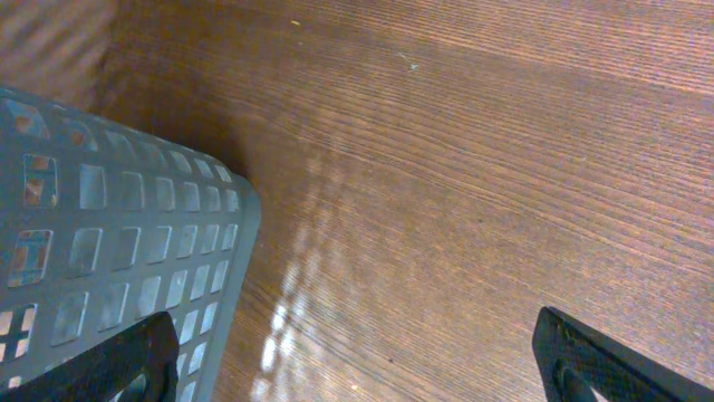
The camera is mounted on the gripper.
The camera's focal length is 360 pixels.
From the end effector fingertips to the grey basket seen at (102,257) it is 16.4 cm.
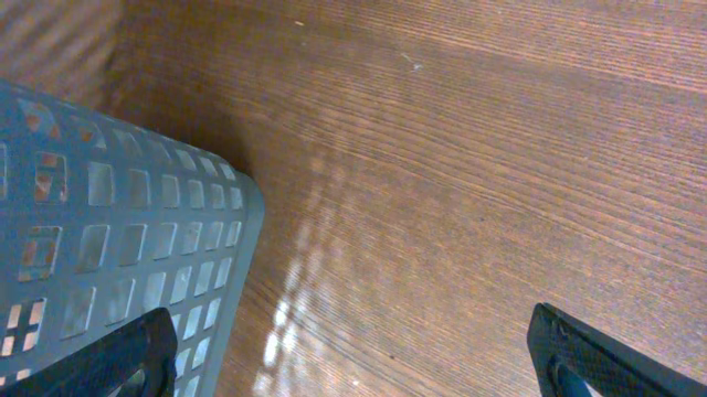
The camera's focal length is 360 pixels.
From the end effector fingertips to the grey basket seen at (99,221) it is 15.7 cm.
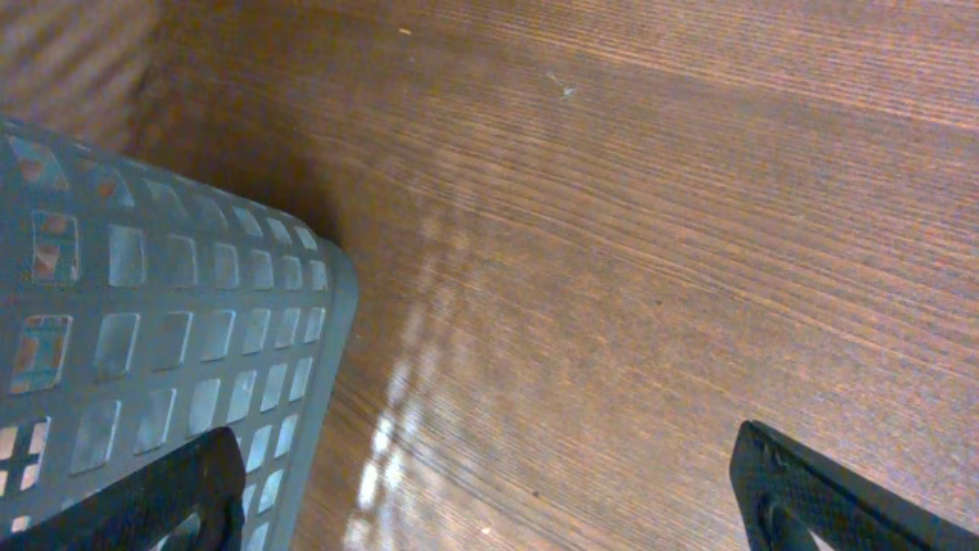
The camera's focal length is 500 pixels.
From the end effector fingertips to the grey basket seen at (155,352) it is 16.6 cm.
